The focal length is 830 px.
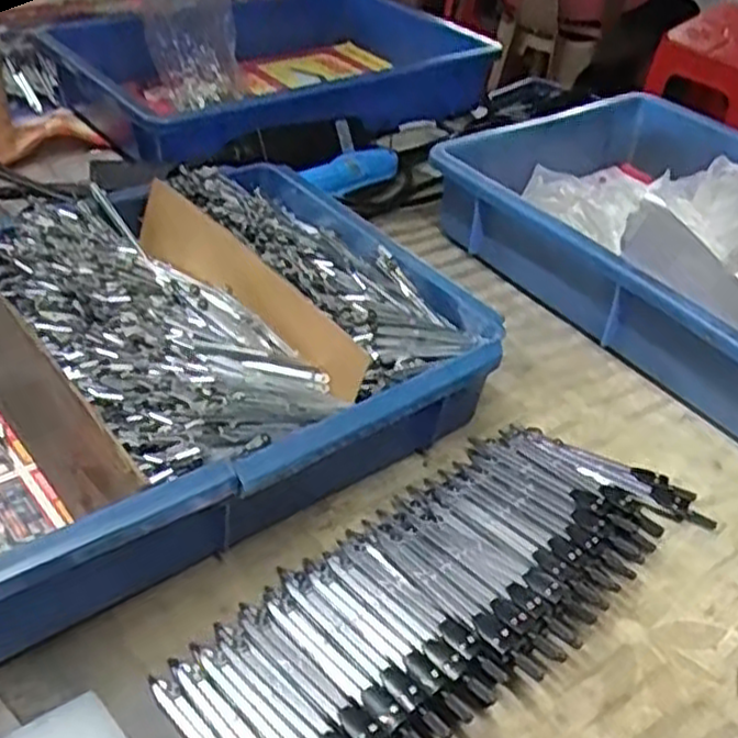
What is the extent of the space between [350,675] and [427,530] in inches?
3.87

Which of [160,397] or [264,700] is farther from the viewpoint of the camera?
[160,397]

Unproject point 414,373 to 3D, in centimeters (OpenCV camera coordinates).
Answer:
(2.5, 0.3, 46.5)

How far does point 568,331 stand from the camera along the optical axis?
0.640 meters

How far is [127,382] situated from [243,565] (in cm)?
11.4

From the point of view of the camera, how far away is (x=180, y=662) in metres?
0.387

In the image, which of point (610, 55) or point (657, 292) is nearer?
point (657, 292)

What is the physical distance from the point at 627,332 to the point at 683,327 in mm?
49

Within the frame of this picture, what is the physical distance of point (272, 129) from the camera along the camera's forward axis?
702 millimetres

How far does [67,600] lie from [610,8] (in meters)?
1.711

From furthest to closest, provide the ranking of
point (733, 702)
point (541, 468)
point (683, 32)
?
1. point (683, 32)
2. point (541, 468)
3. point (733, 702)

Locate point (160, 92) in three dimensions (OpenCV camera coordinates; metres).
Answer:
(-0.213, -0.283, 0.858)

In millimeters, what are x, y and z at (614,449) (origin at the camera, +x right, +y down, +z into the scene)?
(160, 53, 543)

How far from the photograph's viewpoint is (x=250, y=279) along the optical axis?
20.56 inches

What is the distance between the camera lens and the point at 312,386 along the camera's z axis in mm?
474

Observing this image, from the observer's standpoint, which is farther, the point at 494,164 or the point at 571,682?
the point at 494,164

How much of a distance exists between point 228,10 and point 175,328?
476 mm

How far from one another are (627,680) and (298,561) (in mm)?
178

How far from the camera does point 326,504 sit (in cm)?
48.1

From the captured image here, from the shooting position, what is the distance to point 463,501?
47.7 cm

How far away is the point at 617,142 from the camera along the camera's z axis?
78.6 cm

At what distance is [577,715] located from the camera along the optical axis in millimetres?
396

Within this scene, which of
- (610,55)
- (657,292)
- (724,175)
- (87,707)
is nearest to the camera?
(87,707)
